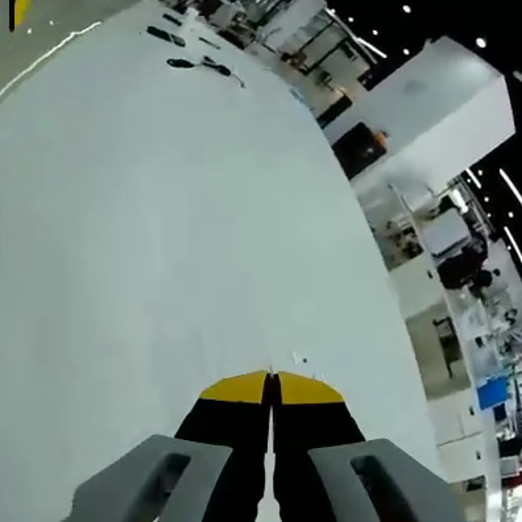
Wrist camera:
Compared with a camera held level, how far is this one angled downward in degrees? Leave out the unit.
38

